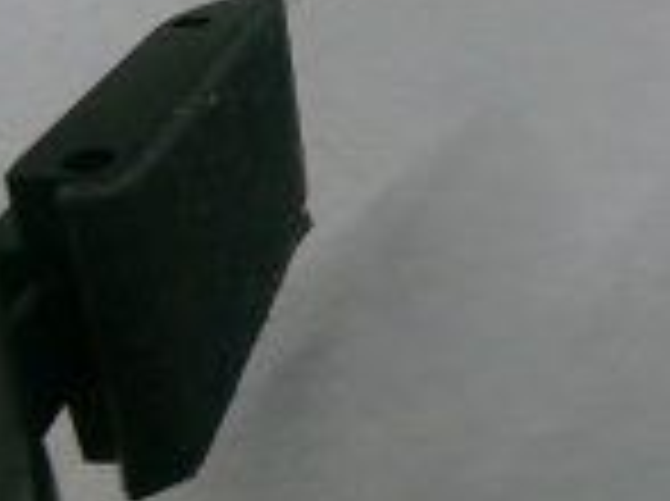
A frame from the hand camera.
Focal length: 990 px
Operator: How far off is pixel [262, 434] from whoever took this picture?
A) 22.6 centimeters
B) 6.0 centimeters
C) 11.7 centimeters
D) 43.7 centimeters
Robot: C
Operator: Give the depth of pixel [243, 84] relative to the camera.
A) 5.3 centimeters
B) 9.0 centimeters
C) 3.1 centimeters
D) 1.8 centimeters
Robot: B
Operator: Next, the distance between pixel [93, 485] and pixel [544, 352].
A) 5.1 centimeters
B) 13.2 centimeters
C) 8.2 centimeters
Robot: A
